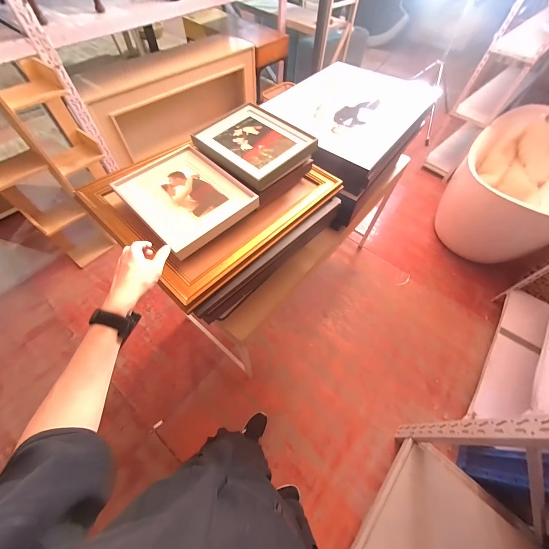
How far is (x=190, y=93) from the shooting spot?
210.8 centimetres

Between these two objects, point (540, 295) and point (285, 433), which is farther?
point (540, 295)

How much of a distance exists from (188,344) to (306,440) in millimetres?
852

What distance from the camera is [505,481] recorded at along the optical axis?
975mm

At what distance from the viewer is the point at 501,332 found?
4.459 ft

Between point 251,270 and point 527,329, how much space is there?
1.525 m

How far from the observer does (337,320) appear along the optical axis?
5.355ft

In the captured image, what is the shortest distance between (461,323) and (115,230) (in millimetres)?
1829

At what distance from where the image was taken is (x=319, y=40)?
7.051 feet

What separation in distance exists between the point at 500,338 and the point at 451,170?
5.264 feet

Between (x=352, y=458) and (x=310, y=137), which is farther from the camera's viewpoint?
(x=352, y=458)

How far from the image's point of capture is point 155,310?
1.709m

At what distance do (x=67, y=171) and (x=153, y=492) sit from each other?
1853mm

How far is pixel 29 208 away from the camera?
1622 mm

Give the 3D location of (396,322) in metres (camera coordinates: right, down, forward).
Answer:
(0.776, 0.308, 1.599)

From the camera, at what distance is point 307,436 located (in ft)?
4.212

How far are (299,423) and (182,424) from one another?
629mm

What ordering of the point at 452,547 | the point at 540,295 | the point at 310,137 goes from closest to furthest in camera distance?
the point at 310,137
the point at 452,547
the point at 540,295

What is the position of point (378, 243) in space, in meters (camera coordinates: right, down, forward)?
(0.875, -0.264, 2.119)

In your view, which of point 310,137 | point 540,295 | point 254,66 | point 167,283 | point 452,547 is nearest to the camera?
point 167,283

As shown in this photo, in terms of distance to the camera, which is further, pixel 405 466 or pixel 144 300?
pixel 144 300

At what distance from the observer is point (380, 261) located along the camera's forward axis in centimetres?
189.5

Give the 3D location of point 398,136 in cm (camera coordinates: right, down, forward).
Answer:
(42.7, -47.5, 86.2)
